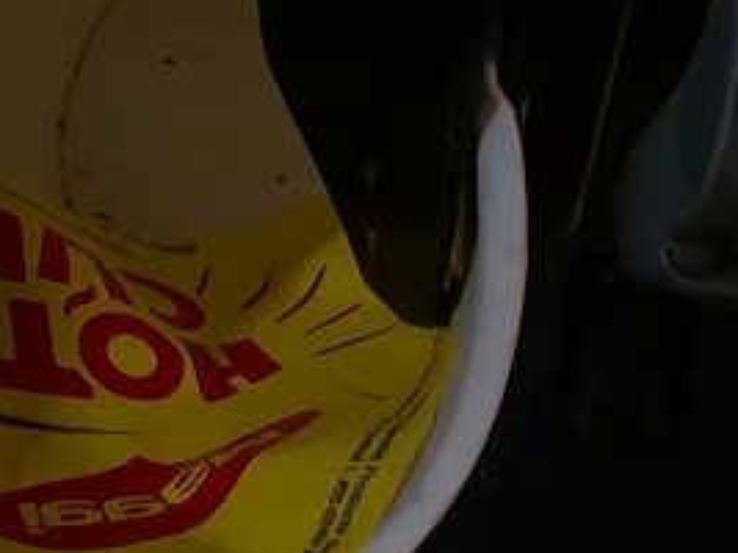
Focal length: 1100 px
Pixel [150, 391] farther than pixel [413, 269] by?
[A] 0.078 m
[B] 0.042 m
B
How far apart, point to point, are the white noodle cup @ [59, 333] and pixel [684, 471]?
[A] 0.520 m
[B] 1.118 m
A
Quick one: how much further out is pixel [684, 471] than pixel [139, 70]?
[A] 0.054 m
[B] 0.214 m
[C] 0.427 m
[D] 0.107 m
C
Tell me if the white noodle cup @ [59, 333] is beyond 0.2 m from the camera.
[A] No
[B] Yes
A
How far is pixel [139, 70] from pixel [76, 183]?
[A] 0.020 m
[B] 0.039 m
A
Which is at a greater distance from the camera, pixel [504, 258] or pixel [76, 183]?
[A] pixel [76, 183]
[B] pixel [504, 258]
A
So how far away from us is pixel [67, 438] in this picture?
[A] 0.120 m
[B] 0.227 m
A
